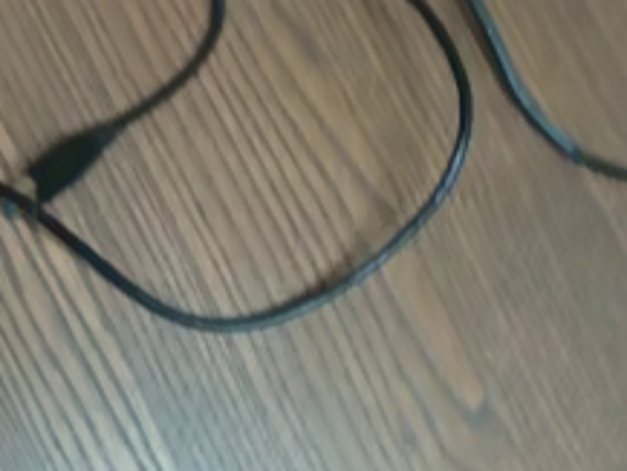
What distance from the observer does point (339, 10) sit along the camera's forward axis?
0.38 meters

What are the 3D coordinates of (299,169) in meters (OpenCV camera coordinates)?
(-0.007, -0.025, 0.364)

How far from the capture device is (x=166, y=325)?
33.3 centimetres

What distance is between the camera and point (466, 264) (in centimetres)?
38.7

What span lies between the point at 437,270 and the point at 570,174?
0.07 m

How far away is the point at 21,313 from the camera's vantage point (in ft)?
1.02

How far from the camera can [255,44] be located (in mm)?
366

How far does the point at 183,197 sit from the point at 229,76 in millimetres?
51

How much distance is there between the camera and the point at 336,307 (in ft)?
1.19

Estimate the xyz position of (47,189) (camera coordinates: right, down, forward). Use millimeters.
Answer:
(-93, -17, 322)

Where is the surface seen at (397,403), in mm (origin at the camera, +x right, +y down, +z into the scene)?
(30, 64, 364)

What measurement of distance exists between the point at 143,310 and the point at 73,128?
0.07 meters

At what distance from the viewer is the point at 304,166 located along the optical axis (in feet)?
1.20

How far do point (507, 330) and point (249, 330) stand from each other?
4.22 inches

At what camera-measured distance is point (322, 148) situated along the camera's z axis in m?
0.37

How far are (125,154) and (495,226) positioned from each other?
0.15m

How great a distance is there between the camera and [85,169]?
33.0 centimetres
